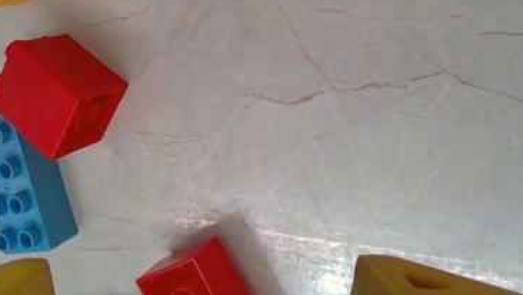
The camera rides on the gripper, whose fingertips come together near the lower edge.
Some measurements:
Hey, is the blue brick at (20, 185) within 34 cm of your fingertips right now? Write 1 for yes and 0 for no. 1
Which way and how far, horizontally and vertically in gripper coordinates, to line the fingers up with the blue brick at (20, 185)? The gripper should go 7.8 cm left and 8.1 cm down.
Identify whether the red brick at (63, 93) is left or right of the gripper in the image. Left.
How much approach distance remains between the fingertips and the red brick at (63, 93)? 11.8 cm along the approach axis.
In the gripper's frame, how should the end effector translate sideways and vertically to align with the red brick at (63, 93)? Aligning the claw with the red brick at (63, 93) in gripper coordinates takes 5.0 cm left and 2.6 cm down.
